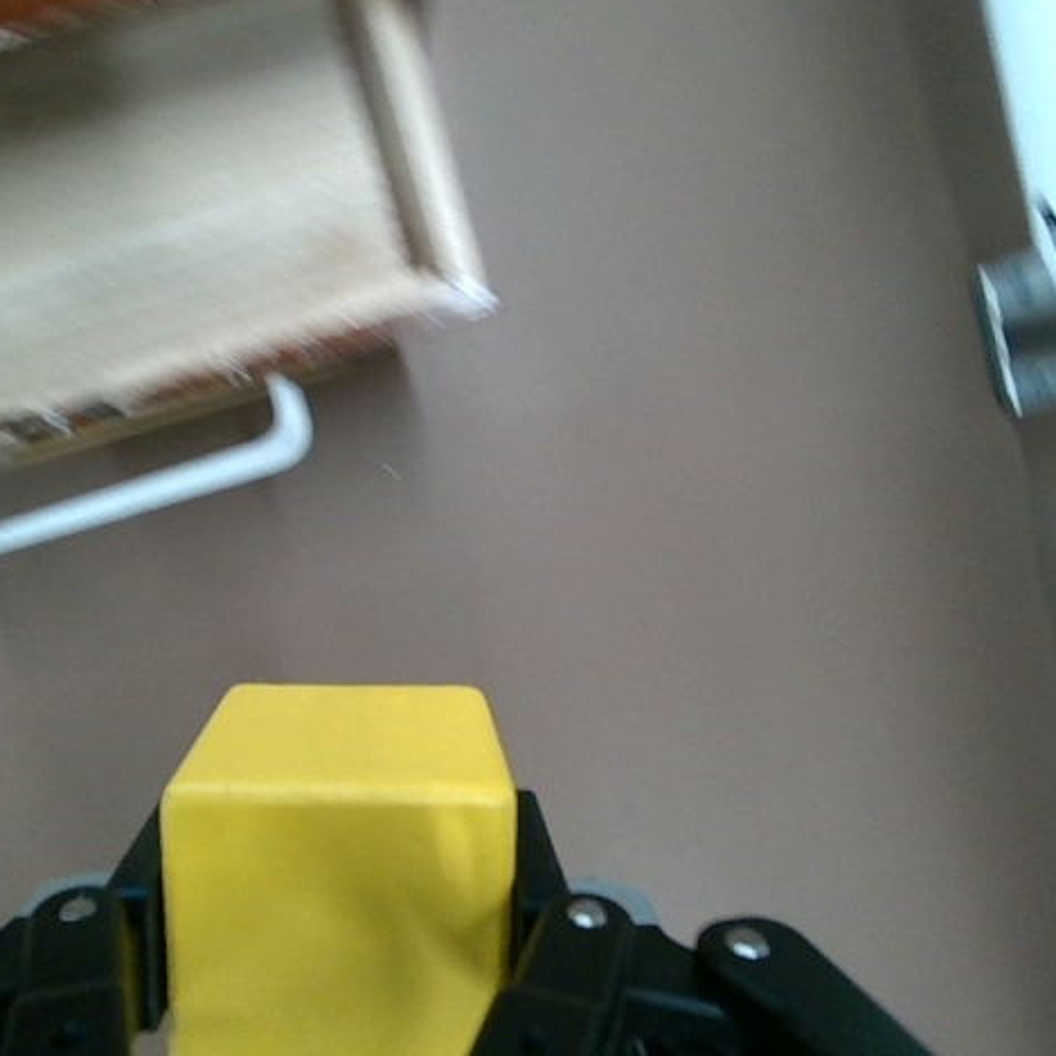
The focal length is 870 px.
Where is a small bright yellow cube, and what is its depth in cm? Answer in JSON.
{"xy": [336, 820], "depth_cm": 12.1}
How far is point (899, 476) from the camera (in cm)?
52.9
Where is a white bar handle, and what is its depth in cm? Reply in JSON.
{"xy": [282, 446], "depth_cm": 35.6}
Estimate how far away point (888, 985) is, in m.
0.553
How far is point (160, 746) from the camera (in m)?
0.507
